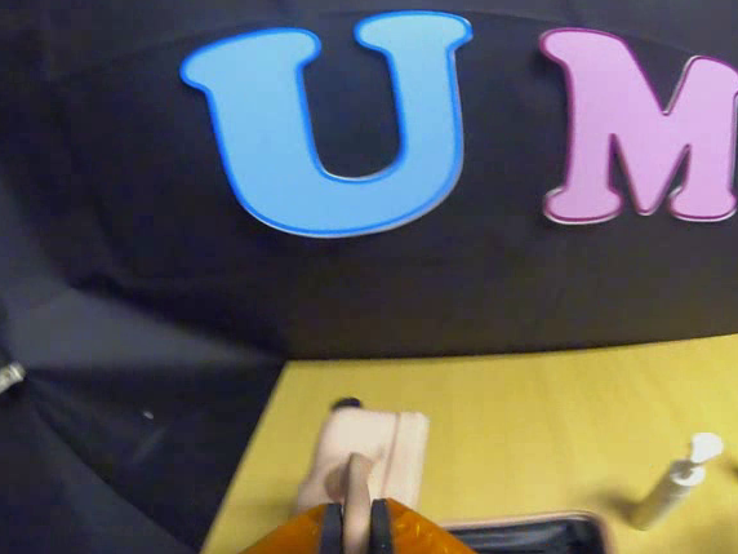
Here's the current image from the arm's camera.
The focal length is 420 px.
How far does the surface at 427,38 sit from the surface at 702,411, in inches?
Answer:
Close to 30.7 inches.
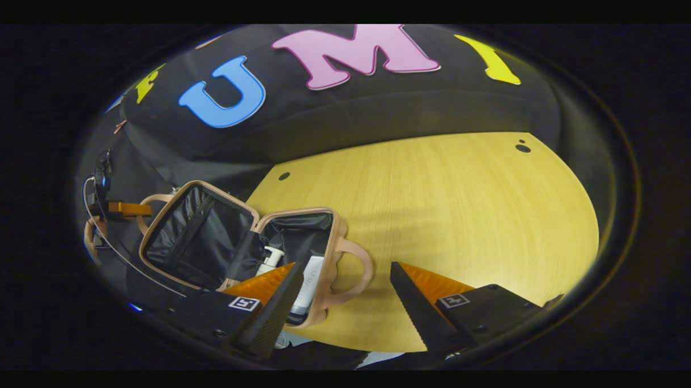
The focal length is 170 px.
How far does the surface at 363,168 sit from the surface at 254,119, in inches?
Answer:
Close to 15.8 inches.
